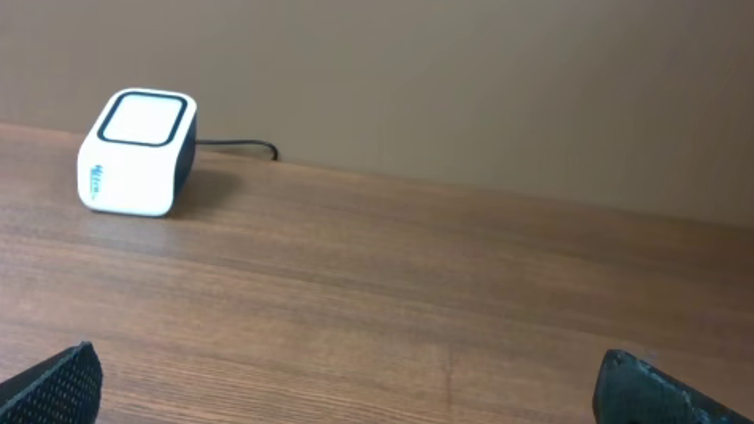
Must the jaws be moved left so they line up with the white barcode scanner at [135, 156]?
Yep.
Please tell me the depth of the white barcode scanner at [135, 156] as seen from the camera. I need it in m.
0.470
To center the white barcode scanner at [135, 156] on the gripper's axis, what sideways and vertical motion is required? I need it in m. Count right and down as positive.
(-0.197, 0.101)
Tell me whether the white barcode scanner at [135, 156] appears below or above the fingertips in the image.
Above.
